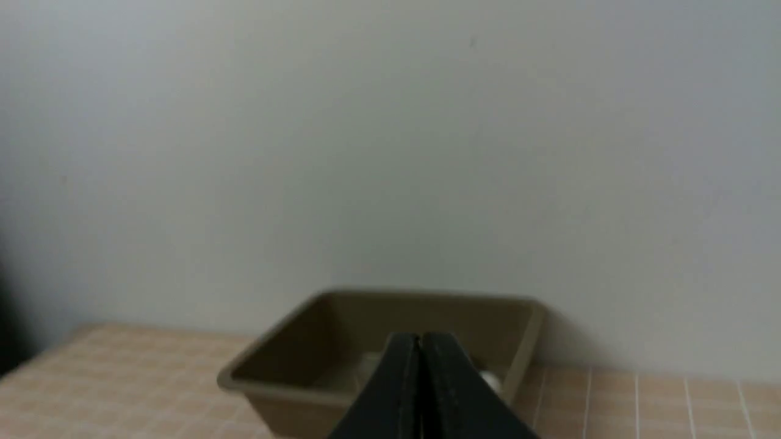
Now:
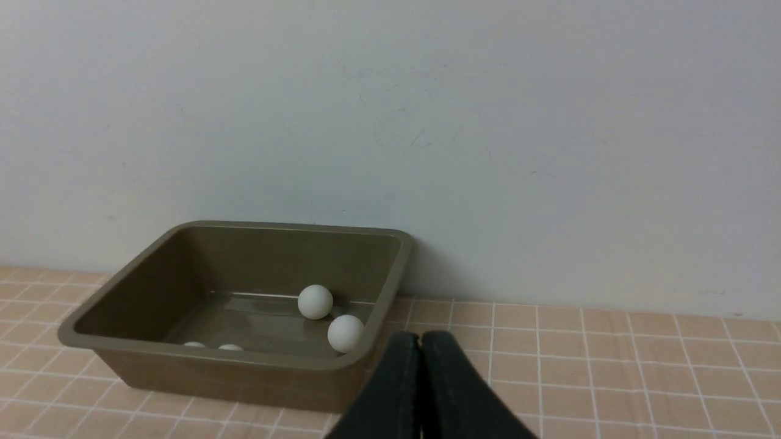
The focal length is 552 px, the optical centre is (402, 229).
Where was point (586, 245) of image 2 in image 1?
[740, 311]
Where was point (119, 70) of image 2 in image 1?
[281, 151]
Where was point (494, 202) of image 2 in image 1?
[633, 265]
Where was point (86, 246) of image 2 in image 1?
[237, 310]
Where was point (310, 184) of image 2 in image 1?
[443, 249]
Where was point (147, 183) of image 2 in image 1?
[295, 251]
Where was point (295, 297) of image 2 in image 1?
hidden
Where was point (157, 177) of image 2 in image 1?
[304, 245]
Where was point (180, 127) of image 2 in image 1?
[328, 199]
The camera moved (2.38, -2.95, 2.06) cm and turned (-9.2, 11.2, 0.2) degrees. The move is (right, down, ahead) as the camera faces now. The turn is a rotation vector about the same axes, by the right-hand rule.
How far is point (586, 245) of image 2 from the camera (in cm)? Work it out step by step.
Same point in image 1: (740, 311)
Lens distortion: small
Without the rotation = (740, 311) rotated by (9.2, -11.2, -0.2) degrees = (603, 217)
Disparity in y = 217 - 245 = -28 px
Pixels from centre = 217 - 229 = -12 px
Depth = (focal length * move down - pixels from centre * move ahead) / disparity = (552 * (-2.95) - (-12) * 2.06) / (-28) = (-1628.4 - (-24.72)) / (-28) = -1603.68 / (-28) = 57.3 cm
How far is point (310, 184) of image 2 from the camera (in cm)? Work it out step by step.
Same point in image 1: (443, 249)
Lens distortion: small
Without the rotation = (443, 249) rotated by (9.2, -11.2, -0.2) degrees = (334, 160)
Disparity in x = 334 - 310 = 24 px
Pixels from centre = 334 - 402 = -68 px
Depth = (focal length * move right - pixels from centre * move ahead) / disparity = (552 * 2.38 - (-68) * 2.06) / 24 = (1313.76 - (-140.08)) / 24 = 1453.84 / 24 = 60.6 cm
